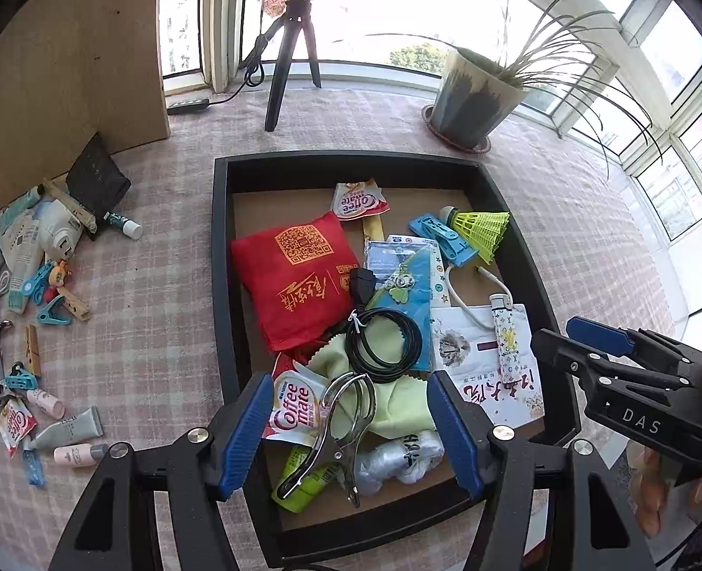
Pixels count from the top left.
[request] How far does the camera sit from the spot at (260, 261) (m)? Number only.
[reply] 0.222
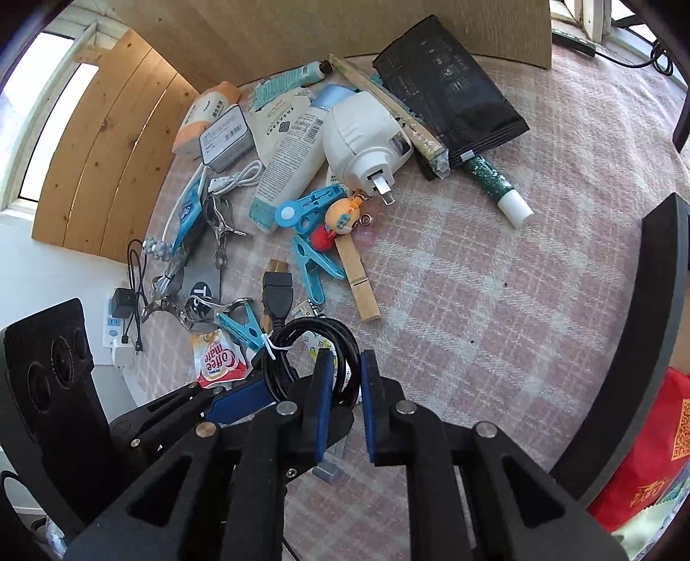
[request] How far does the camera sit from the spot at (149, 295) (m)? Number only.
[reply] 0.351
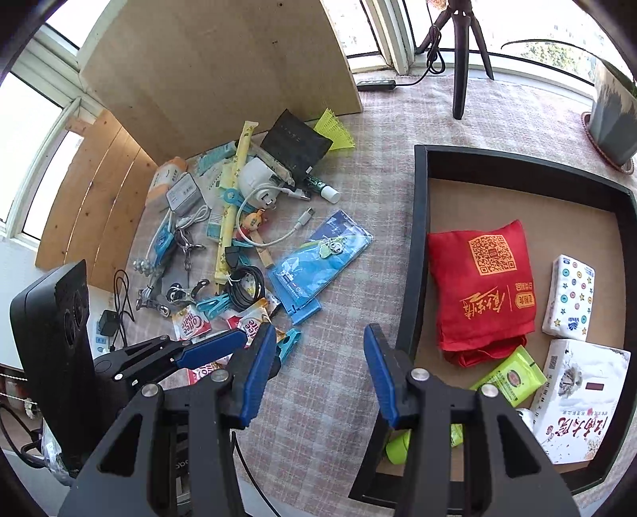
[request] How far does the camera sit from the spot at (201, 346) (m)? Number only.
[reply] 0.146
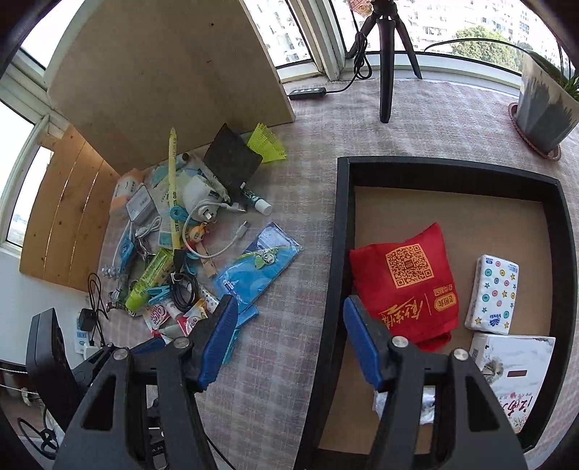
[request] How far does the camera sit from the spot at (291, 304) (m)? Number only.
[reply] 0.246
